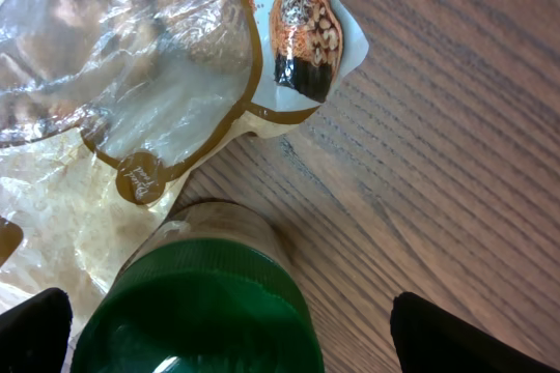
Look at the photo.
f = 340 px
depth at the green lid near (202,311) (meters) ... 0.081
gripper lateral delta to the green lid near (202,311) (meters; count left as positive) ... 0.008
